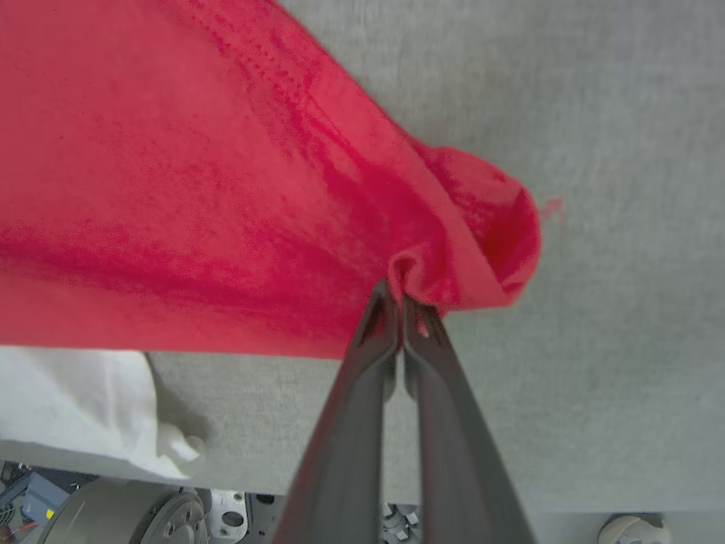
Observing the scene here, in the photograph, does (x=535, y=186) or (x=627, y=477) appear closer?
(x=535, y=186)

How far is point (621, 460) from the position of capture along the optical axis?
13.8 centimetres

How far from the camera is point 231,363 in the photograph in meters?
0.157

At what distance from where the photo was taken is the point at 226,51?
0.103 metres

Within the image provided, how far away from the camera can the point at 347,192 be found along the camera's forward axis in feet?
0.382

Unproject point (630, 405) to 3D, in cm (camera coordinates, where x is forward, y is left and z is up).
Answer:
(12.9, -10.1, -5.0)

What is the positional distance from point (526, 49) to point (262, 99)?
0.249 ft

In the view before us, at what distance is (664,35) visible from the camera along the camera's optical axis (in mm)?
92

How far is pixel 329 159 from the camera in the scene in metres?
0.112

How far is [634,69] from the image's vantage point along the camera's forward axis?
0.314ft

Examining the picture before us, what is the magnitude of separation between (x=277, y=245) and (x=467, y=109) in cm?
7.3

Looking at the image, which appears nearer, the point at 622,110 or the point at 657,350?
the point at 622,110

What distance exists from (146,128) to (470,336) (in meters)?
0.124

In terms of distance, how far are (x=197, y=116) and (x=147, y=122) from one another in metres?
0.016

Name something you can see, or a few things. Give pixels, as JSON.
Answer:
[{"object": "garment", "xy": [442, 248]}]

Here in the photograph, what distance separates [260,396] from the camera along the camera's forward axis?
6.33 inches

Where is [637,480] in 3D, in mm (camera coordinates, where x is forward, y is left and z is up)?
(140, -114, -87)
